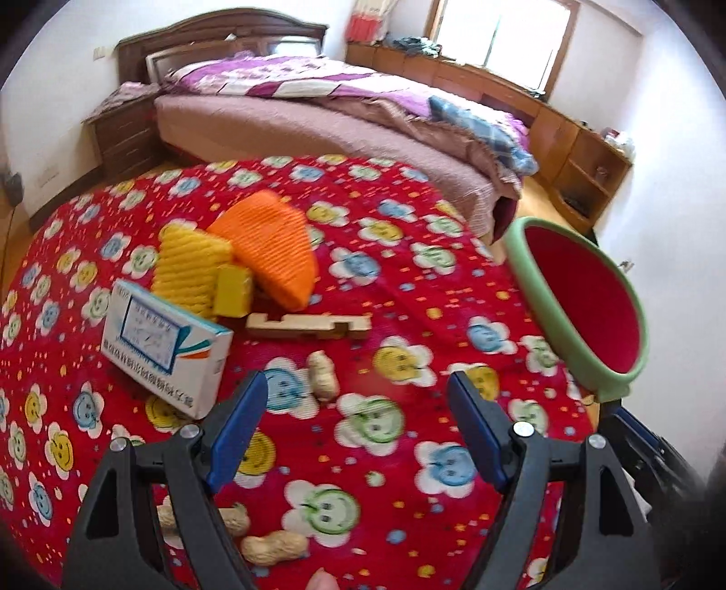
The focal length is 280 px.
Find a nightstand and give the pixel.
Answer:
(123,132)

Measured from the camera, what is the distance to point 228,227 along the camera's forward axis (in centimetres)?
16.3

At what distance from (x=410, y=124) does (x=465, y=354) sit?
2.552 ft

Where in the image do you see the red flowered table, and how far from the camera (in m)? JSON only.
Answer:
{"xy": [409, 282], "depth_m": 0.218}

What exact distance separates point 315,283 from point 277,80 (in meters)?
1.467

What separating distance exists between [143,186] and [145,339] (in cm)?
26.4

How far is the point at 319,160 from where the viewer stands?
32.9 centimetres

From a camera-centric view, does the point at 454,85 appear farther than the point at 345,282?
Yes

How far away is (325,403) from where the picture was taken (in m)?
0.147

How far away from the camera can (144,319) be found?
119 millimetres

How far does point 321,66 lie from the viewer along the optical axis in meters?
1.571

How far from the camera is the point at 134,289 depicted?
0.122 m

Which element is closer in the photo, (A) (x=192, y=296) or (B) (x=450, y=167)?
(A) (x=192, y=296)

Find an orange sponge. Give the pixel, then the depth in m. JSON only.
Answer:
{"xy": [272, 245], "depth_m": 0.170}

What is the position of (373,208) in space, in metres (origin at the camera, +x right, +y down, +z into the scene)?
(0.013, -0.092, 0.273)

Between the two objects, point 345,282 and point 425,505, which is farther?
point 345,282

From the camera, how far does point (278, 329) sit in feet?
0.532

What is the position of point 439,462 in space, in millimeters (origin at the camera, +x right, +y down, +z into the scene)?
(45, 92, 134)

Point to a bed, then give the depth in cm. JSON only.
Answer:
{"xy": [345, 118], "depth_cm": 79.0}

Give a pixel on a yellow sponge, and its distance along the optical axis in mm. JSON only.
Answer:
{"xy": [191, 268], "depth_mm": 149}

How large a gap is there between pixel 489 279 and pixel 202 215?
27.4 cm

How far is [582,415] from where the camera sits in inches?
6.17

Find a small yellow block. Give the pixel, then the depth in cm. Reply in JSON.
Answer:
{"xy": [233, 291], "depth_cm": 13.9}
